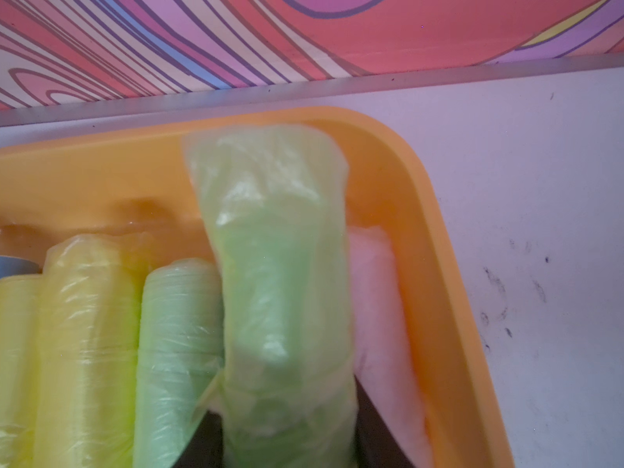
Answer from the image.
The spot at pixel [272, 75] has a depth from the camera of 253 mm.
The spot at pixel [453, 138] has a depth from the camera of 221 mm.
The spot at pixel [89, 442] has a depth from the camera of 114 mm.
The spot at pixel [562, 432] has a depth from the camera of 164 mm.
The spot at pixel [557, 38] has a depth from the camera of 253 mm.
